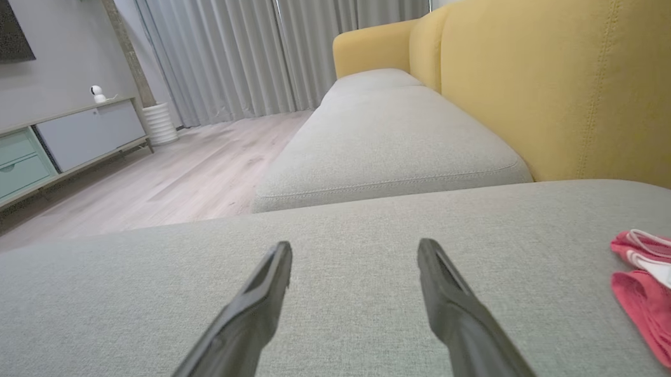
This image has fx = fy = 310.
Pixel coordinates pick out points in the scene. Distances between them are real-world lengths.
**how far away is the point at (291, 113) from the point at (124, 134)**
166 cm.

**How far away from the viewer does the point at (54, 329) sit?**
27 cm.

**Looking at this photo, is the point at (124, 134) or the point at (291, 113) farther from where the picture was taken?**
The point at (291, 113).

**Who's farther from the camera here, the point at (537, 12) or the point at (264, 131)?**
The point at (264, 131).

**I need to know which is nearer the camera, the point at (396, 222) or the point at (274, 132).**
The point at (396, 222).

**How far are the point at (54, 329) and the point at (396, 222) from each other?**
34 cm.

